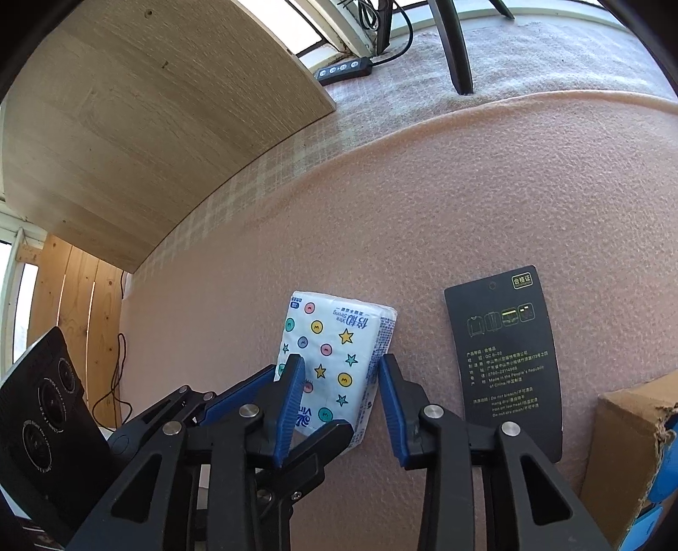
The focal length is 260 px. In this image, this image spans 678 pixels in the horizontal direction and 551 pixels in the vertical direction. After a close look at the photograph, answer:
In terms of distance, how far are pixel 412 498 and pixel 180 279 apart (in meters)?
0.329

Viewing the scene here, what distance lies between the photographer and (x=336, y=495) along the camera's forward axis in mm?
130

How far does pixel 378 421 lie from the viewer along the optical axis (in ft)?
0.423

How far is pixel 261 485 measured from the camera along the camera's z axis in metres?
0.076

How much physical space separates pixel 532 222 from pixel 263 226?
0.196 metres

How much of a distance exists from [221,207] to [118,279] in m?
0.490

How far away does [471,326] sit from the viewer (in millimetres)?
114

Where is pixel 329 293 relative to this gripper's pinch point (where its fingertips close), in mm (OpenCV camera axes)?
(-8, -37, 32)

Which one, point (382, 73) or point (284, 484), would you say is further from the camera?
point (382, 73)

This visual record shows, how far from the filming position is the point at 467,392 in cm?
10.8

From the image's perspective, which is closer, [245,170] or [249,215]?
[249,215]

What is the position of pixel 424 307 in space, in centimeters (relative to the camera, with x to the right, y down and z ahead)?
(4.3, 0.7, 12.9)

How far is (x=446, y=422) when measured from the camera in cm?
7.2

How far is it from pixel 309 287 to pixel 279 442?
113 mm

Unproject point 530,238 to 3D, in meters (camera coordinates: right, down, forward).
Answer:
(0.096, -0.028, 0.104)

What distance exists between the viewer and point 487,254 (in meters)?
0.116

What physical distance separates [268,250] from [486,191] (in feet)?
0.529

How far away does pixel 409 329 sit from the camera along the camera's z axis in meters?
0.131

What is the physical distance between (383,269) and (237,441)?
0.113 meters

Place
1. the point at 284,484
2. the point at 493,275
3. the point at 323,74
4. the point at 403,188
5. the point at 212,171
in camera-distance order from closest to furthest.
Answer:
1. the point at 284,484
2. the point at 493,275
3. the point at 403,188
4. the point at 323,74
5. the point at 212,171

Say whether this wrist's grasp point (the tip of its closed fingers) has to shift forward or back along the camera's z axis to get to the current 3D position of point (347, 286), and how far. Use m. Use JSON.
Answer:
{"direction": "forward", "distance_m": 0.026}

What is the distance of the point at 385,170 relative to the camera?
157 mm

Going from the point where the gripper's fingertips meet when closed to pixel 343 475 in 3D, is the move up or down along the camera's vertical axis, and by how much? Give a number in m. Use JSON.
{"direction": "down", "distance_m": 0.074}

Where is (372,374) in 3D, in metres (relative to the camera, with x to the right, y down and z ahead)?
(0.015, 0.037, 0.117)

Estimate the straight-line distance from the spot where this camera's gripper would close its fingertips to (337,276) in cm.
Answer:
5.7

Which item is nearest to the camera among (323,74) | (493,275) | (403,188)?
(493,275)

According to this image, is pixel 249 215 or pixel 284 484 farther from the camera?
pixel 249 215
